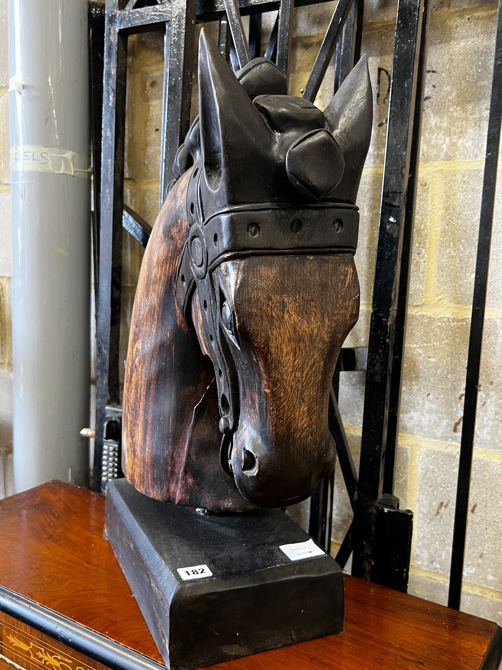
How far is the spot at pixel (380, 332) from me, looking through this camera? A rough figure will do.

1283 mm

From where this photo was taken, how far away is the sandstone brick @ (458, 234)? A rough figure will do.

1410 mm

What's the depth of the spot at pixel (168, 291) in this frame? A rough figure will do.

1096 mm

In this image, which is closer: the spot at pixel (158, 570) or the spot at pixel (210, 90)?

the spot at pixel (210, 90)

